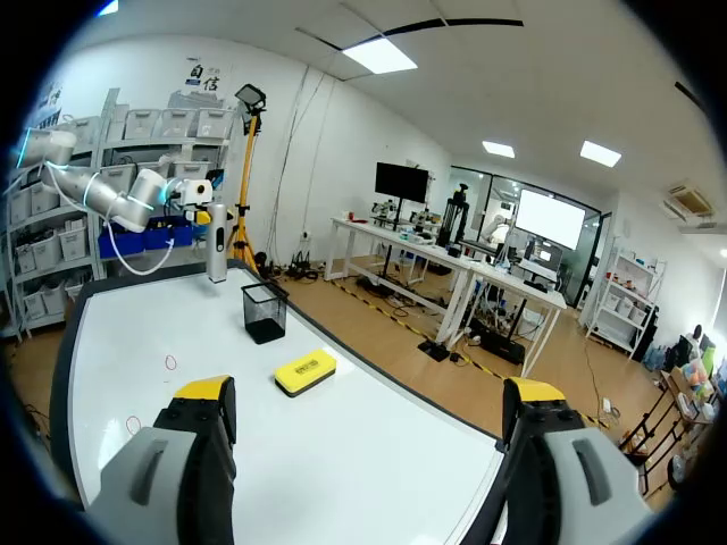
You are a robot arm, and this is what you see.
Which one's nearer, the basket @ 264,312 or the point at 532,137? basket @ 264,312
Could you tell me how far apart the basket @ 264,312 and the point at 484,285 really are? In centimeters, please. 222.6
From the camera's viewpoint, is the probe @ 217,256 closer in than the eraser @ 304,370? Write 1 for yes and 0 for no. 0
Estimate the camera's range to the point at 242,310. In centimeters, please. 52.2
